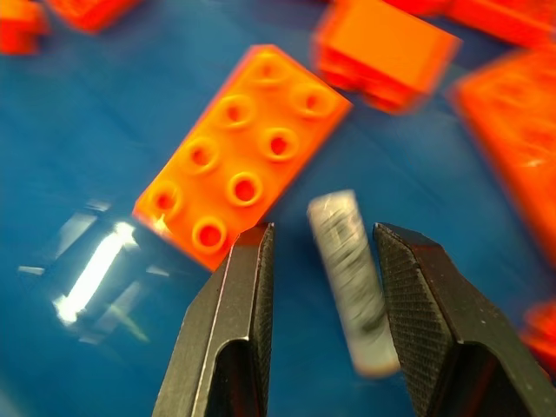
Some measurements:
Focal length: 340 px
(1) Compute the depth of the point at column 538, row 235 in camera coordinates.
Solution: It's about 10.6 centimetres away.
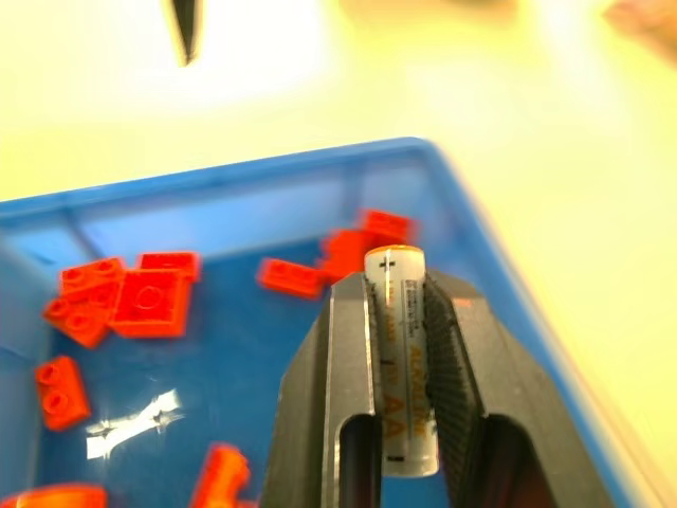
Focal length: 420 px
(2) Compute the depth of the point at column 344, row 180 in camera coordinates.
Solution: It's about 22.9 centimetres away.
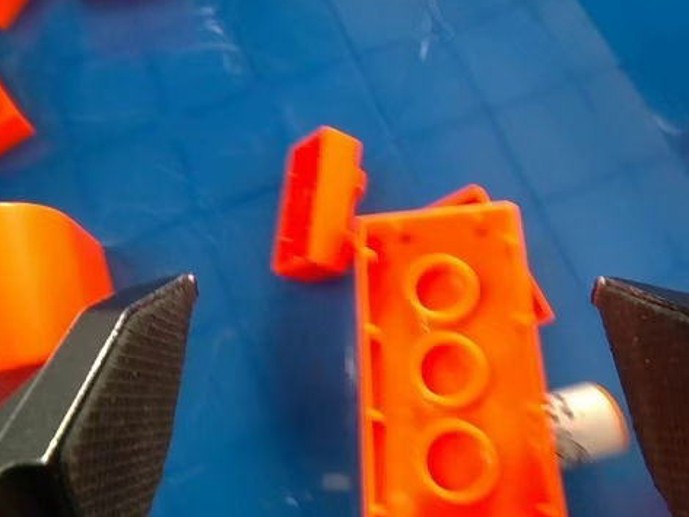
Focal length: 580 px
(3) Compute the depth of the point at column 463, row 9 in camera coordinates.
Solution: It's about 16.0 centimetres away.
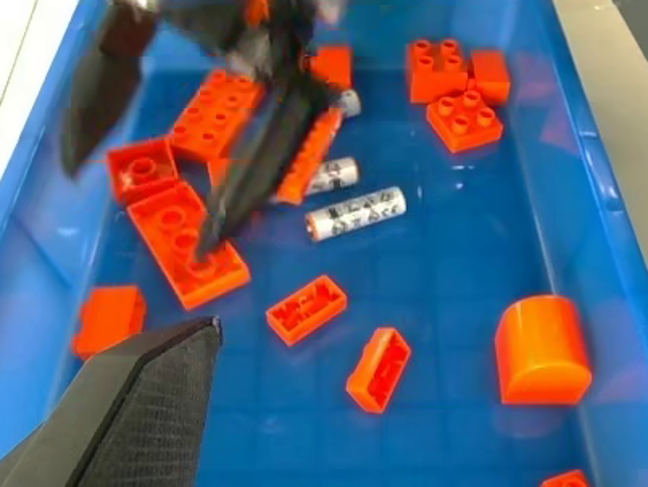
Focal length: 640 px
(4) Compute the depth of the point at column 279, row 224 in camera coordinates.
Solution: It's about 29.5 centimetres away.
